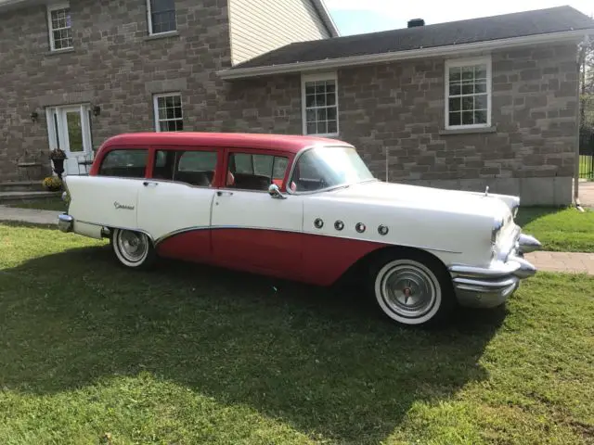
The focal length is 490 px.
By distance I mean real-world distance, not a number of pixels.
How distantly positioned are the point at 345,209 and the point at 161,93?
39.0ft

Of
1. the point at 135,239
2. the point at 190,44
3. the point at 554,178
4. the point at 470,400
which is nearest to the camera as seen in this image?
the point at 470,400

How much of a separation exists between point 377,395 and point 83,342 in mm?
2446

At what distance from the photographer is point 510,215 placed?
4.76 meters

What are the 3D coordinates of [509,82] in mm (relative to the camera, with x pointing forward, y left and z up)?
(10938, -4687, 3087)

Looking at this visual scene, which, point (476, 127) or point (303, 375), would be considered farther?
point (476, 127)

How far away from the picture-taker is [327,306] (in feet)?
15.9

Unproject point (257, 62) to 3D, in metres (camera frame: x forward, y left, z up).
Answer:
(13.48, 1.07, 4.36)

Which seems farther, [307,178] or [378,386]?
[307,178]

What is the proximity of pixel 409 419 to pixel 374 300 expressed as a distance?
149 centimetres

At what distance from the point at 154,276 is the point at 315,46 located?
10429 millimetres

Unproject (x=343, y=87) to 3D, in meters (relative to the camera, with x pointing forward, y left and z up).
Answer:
(12.48, -1.18, 3.40)

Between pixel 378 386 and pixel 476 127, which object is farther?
pixel 476 127

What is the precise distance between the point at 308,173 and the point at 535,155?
8.21 metres

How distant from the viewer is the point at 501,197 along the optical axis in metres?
5.18

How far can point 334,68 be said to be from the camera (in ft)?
40.4

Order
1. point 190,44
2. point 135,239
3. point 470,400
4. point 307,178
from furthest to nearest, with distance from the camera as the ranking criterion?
point 190,44
point 135,239
point 307,178
point 470,400

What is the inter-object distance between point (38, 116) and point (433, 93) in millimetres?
12618

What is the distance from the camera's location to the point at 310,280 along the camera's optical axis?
4.64 meters

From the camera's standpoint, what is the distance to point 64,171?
52.6ft

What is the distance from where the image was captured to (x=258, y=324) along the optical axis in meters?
4.41

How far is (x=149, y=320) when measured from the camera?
455 cm

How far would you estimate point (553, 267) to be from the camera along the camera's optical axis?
20.4ft
